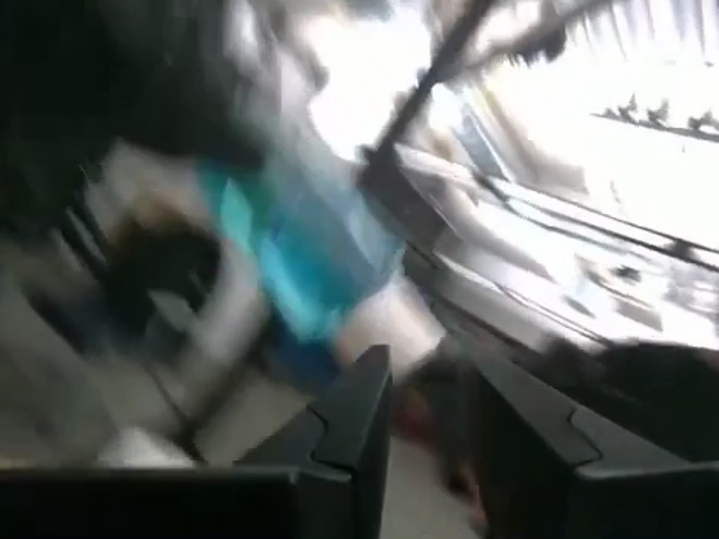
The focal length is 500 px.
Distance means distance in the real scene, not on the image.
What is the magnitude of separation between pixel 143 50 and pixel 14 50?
0.038 metres

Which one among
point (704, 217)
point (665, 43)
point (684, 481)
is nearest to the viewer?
point (684, 481)

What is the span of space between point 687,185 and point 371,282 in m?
2.674

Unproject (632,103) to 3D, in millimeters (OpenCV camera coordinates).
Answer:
(1245, -755, 2211)

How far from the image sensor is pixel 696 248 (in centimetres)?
240.5

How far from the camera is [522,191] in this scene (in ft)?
9.835

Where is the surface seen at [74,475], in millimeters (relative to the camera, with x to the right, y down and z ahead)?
(-20, 14, 35)

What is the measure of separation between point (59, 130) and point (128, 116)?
2.2 centimetres

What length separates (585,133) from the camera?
2489 mm

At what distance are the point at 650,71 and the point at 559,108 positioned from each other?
504 mm

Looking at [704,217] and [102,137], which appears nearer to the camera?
[102,137]

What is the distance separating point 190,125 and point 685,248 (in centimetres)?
287.2

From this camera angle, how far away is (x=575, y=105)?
95.49 inches

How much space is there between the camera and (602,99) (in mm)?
2292

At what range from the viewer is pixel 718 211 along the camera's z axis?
2240 mm

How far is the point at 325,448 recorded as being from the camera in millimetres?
62

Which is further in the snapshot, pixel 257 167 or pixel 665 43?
pixel 665 43

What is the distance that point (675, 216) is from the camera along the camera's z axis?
2.408 meters

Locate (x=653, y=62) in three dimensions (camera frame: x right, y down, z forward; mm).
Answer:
(1224, -862, 2008)

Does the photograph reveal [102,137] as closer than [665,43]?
Yes

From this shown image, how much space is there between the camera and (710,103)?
6.425 feet

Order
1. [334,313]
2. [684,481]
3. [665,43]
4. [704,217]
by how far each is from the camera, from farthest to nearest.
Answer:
[704,217] → [665,43] → [334,313] → [684,481]

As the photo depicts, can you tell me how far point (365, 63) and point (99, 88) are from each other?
11.129 feet
